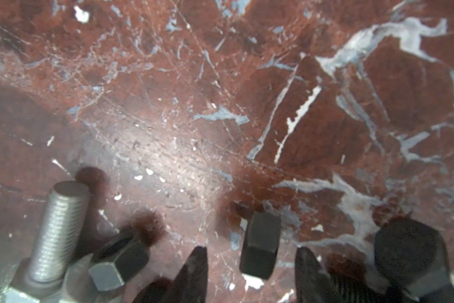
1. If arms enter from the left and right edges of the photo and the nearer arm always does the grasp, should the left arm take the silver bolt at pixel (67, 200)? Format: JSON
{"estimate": "yes"}
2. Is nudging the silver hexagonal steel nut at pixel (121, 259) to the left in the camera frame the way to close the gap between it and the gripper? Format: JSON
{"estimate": "no"}
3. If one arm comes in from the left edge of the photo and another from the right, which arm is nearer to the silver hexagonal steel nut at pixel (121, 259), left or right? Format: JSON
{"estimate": "left"}
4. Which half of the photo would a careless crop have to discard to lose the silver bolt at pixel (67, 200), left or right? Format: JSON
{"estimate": "left"}
